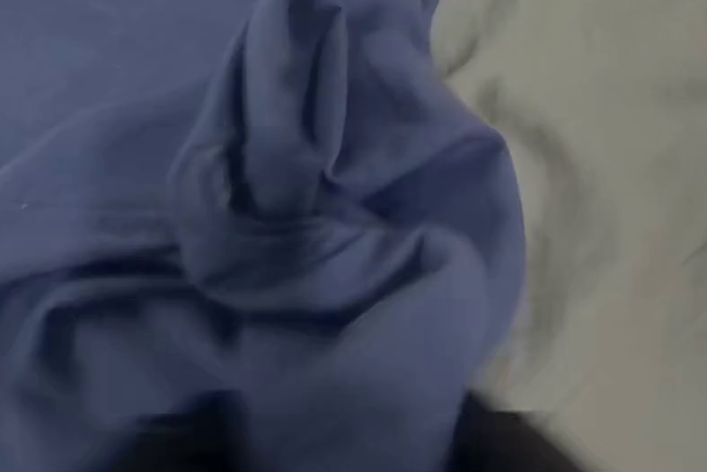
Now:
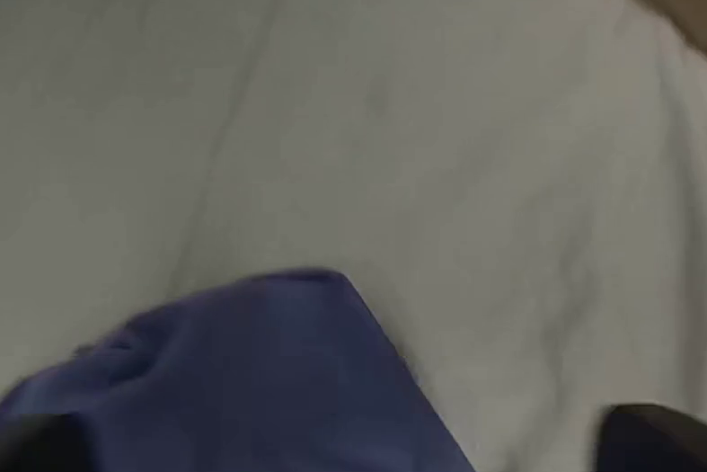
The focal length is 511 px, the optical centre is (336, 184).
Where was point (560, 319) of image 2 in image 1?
out of view
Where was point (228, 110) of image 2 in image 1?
out of view
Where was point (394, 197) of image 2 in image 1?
out of view
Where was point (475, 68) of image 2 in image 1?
out of view
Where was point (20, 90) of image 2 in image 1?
out of view
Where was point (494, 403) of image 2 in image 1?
out of view
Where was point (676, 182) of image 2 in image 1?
out of view
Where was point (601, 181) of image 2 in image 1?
out of view
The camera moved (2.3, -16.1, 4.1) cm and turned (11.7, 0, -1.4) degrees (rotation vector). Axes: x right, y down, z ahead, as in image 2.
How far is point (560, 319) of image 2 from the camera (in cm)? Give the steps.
Match in image 1: out of view, so can't triangulate
Depth by eye ≈ 20.8 cm
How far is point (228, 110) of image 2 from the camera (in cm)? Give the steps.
Match in image 1: out of view, so can't triangulate
Depth by eye ≈ 32.4 cm
